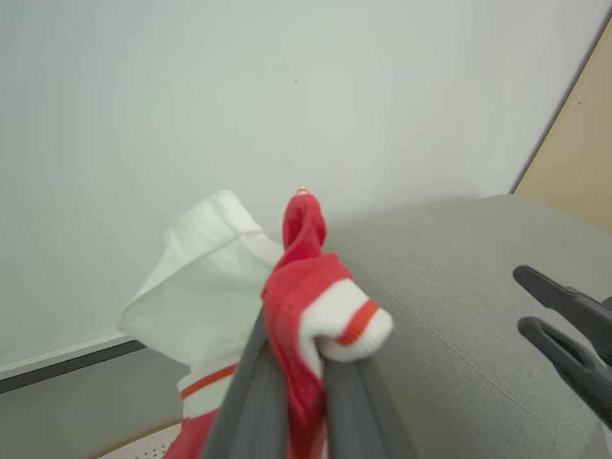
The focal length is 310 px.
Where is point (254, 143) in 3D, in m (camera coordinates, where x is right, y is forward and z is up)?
(-0.100, 0.613, 0.168)

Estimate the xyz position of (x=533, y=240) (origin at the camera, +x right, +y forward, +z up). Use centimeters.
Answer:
(56.5, 77.0, -2.6)

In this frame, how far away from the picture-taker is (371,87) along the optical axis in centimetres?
71.4

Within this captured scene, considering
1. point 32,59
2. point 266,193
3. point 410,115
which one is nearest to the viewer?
point 32,59

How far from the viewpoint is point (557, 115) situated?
144.3 cm

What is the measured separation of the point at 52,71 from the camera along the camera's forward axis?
1.260 ft

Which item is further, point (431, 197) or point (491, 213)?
point (431, 197)

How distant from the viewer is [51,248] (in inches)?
19.08

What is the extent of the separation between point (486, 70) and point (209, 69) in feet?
2.709

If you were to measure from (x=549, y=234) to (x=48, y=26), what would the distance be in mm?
1092

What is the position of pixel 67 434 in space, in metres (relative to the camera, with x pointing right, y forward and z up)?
(-0.431, 0.517, -0.371)

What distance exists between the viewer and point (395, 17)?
0.653m

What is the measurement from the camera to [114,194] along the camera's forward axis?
1.654 feet

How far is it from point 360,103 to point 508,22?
1.750 feet

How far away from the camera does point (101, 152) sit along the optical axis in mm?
463

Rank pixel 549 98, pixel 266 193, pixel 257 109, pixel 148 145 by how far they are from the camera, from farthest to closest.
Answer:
1. pixel 549 98
2. pixel 266 193
3. pixel 257 109
4. pixel 148 145

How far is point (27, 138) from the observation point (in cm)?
40.0

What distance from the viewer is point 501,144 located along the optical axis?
1.250m

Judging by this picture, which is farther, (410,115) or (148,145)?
(410,115)

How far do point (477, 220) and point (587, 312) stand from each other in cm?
70.4

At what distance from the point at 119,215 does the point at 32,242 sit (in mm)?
132

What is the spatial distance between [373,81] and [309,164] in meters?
0.232

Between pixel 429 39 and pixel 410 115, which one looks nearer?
pixel 429 39
